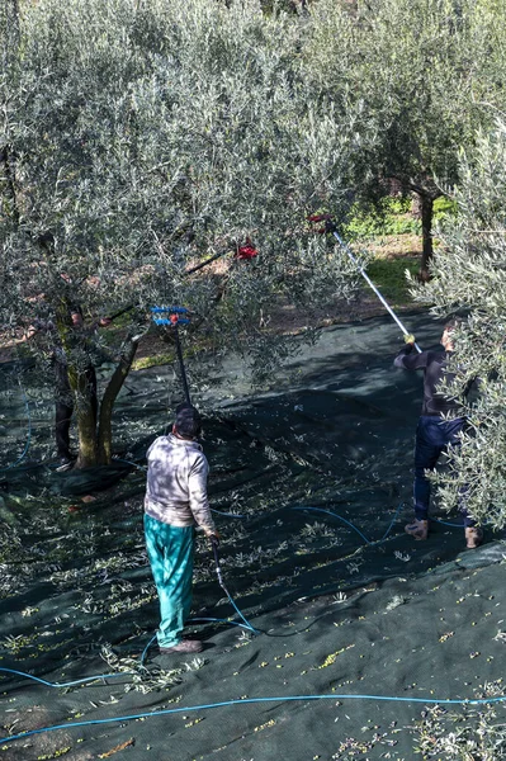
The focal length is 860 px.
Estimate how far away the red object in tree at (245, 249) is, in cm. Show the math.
Opposite edges: (237, 258), (254, 245)
True size ≈ 20.9 cm
Size in pixels = √((254 - 237)² + (258 - 245)²) = 21 px
Depth = focal length × true size / size in pixels = 860 × 20.9 / 21 = 855.9 cm
